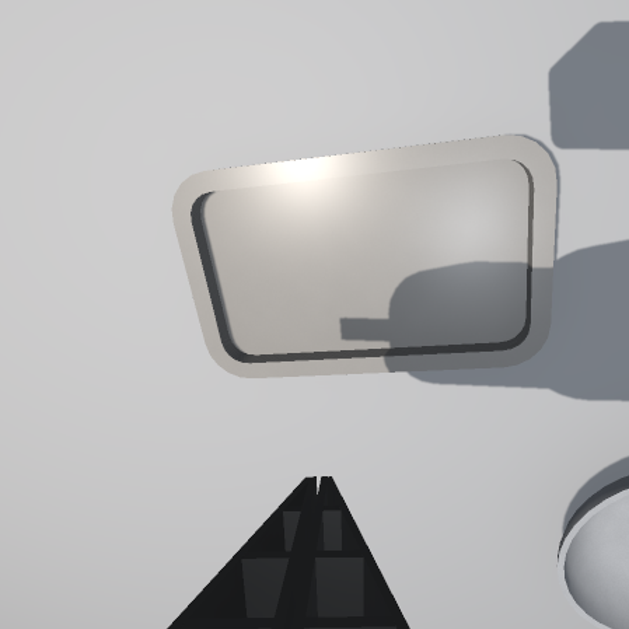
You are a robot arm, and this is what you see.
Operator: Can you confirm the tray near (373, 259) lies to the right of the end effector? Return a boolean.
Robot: true
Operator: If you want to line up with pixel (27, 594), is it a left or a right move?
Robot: left
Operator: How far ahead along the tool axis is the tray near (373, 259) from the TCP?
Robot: 3.9 inches
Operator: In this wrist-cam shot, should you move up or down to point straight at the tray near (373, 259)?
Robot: up
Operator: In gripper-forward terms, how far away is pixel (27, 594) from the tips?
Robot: 6.4 inches
